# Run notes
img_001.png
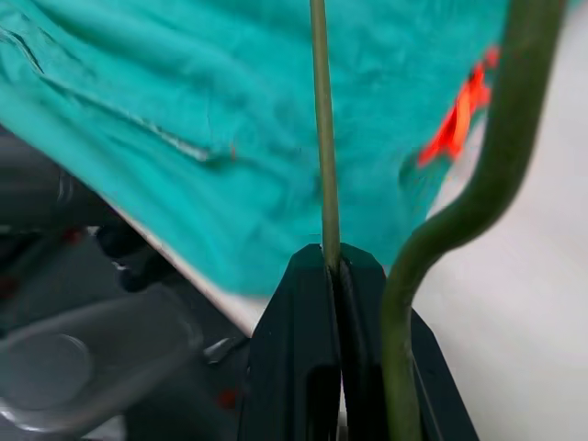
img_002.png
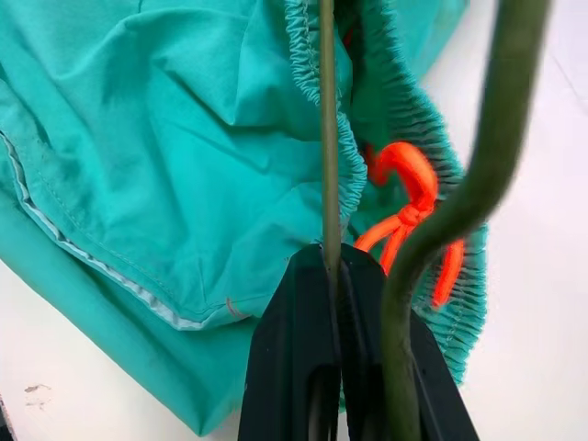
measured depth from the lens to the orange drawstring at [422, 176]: 10.7 centimetres.
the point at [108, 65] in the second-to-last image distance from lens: 18.9 centimetres.
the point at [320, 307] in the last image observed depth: 6.7 centimetres.
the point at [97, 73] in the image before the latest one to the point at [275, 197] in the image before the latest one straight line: 12.1 centimetres.
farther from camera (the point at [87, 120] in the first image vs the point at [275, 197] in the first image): The point at [87, 120] in the first image.
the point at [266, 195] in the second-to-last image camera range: 16.4 centimetres.
